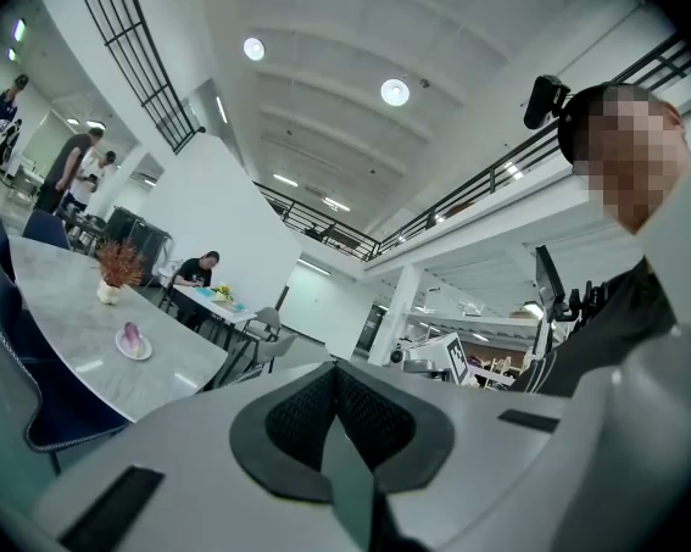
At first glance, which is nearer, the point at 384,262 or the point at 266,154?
the point at 384,262

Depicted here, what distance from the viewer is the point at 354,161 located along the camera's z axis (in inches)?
223.03

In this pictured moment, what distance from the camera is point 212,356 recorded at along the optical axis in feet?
2.170

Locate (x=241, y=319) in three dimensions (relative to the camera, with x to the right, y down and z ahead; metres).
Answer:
(-0.928, 0.403, 1.495)

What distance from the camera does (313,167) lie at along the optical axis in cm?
641.7

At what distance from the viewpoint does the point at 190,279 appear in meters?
1.784

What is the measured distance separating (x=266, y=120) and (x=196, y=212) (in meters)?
4.557

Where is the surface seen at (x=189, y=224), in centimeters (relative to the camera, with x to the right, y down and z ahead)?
(-313.5, -103.4, 292.4)

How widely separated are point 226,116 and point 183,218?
146.04 inches

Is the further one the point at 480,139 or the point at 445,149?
the point at 445,149

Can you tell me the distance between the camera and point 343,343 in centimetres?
589.5

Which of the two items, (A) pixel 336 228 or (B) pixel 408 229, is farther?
(A) pixel 336 228

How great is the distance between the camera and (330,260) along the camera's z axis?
5087 millimetres

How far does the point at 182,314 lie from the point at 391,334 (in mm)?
2777

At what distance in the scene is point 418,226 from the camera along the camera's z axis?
4147 millimetres

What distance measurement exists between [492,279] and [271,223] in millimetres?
4194

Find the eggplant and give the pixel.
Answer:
(129, 333)

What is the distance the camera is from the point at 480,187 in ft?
7.339
